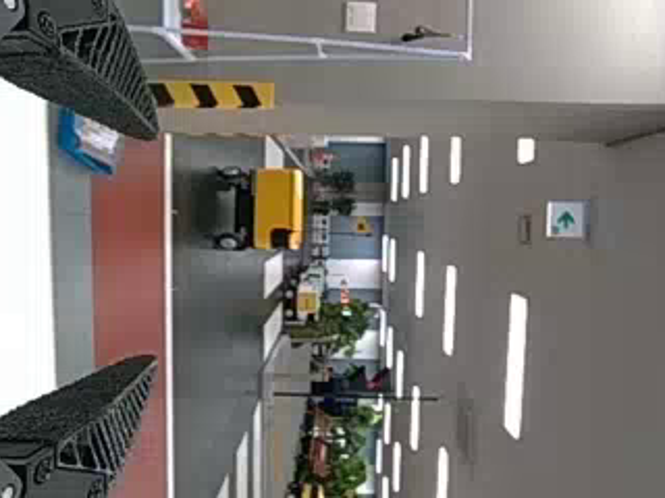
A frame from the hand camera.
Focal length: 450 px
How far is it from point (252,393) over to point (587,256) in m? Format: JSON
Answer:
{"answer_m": 4.59}
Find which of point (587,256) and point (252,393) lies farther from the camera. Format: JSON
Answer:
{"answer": "point (252,393)"}
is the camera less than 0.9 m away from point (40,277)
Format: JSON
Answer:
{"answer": true}
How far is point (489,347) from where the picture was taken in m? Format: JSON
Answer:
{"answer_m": 4.80}
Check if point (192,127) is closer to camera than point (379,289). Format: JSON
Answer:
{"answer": true}
